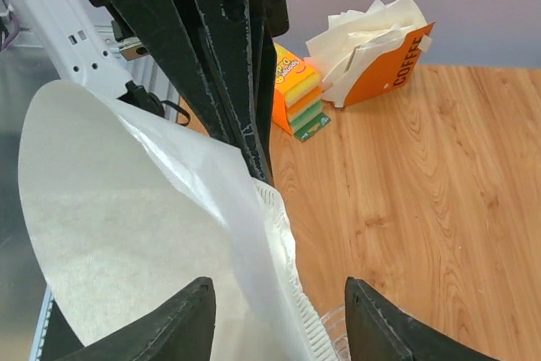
Find the left/right offset of the paper at (x=171, y=212) relative to the tips of the gripper. (Unit: cm) Just the number. Count left as positive.
Answer: +3
How far ahead of your fingertips is the paper at (x=171, y=212), counting only the way the gripper faces (cm)? Just the number.
Answer: 1
